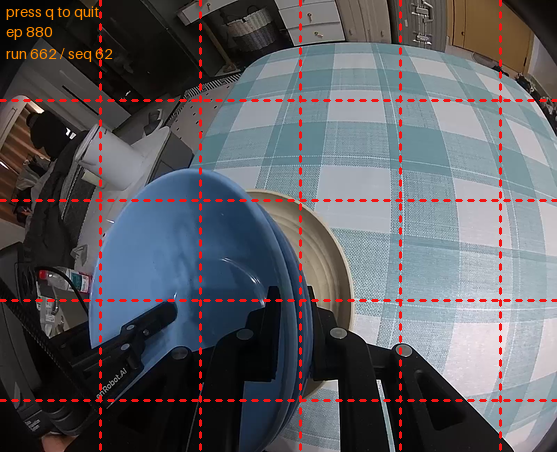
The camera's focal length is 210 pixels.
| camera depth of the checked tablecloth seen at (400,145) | 198 mm |
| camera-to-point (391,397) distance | 54 mm |
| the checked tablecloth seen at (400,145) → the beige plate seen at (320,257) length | 158 mm |
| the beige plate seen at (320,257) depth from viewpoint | 171 mm |
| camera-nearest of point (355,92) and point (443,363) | Point (443,363) |
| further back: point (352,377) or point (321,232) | Point (321,232) |
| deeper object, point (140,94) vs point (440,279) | Point (140,94) |
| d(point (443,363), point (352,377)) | 156 mm |
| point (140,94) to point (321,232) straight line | 2496 mm |
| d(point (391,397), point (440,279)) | 141 mm |
